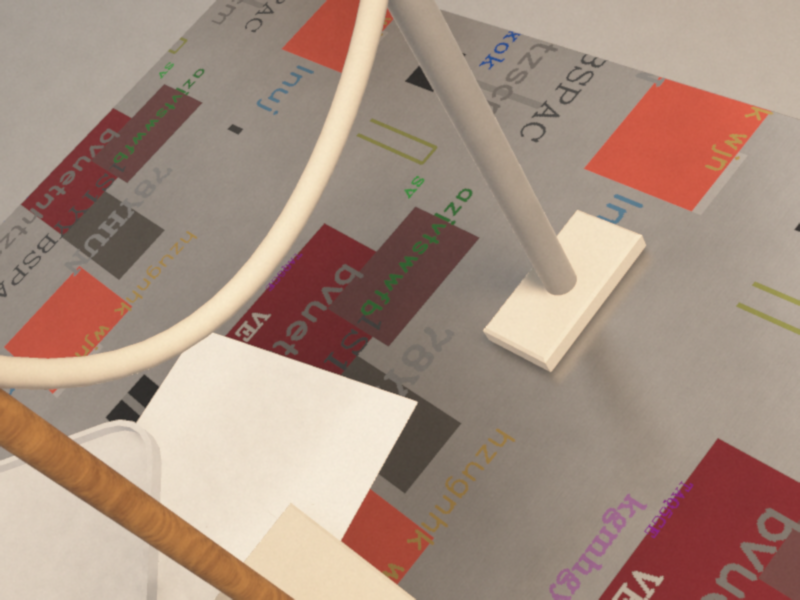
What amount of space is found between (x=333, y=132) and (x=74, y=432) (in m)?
0.41

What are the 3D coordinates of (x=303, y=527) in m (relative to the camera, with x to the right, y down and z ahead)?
(-0.058, 0.136, 0.659)

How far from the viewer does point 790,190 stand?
0.67 meters

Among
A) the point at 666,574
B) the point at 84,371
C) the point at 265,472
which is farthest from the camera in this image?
the point at 265,472

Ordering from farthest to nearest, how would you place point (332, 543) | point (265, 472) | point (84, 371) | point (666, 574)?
point (265, 472)
point (332, 543)
point (666, 574)
point (84, 371)

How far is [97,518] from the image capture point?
0.75 metres

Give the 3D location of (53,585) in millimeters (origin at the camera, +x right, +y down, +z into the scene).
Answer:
(-231, 190, 731)

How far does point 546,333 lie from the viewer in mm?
664

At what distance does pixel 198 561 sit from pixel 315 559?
121 millimetres

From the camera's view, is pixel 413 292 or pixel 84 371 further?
pixel 413 292

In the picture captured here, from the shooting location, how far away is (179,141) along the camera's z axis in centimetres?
95.7

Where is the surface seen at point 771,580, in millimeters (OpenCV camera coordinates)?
(184, 139, 544)

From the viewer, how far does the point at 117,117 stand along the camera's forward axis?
1.02 m

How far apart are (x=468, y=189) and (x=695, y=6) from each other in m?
1.31

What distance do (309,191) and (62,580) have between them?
1.232 ft

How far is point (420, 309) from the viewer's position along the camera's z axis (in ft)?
2.42

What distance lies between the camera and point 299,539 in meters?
0.66

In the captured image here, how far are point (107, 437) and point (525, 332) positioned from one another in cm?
31.9

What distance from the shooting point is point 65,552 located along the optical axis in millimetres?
743

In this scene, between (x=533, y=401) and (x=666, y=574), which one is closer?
(x=666, y=574)

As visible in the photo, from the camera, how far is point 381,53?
908mm

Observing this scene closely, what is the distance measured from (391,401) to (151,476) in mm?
174

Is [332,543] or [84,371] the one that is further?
[332,543]
